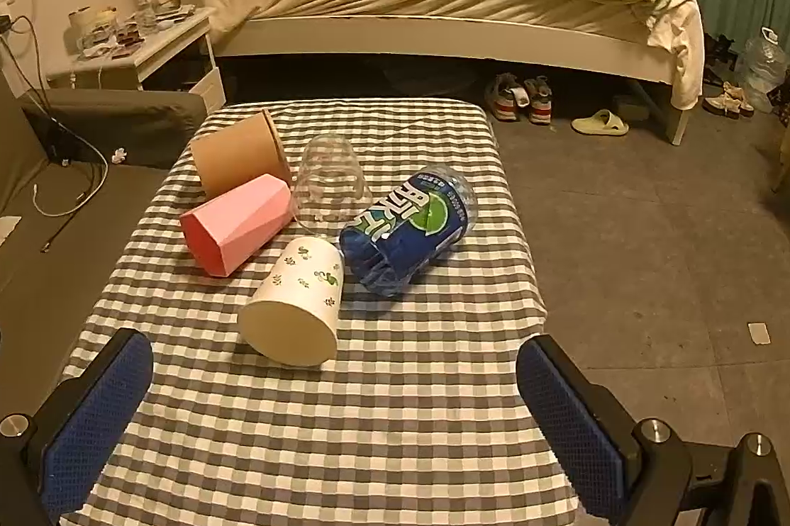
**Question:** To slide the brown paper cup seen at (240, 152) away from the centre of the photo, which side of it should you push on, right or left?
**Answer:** Right.

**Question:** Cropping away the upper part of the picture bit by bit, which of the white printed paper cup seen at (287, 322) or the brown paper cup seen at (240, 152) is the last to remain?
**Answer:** The white printed paper cup.

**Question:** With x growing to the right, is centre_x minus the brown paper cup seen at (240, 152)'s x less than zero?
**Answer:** No.

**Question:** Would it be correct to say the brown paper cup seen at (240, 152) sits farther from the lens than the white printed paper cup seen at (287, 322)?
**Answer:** Yes.

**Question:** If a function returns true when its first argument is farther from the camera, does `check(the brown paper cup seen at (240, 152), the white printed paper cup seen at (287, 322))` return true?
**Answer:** Yes.

